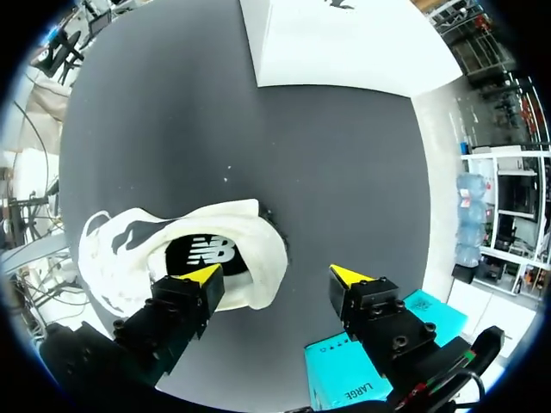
Seen from the camera, the spot at pixel [286, 292] lies at a depth of 8.9 inches.
From where the picture was taken, the spot at pixel [144, 158] is about 7.2 inches away.
The spot at pixel [416, 255] has a depth from the camera of 10.6 inches.
The spot at pixel [386, 150] is at a depth of 9.5 inches.
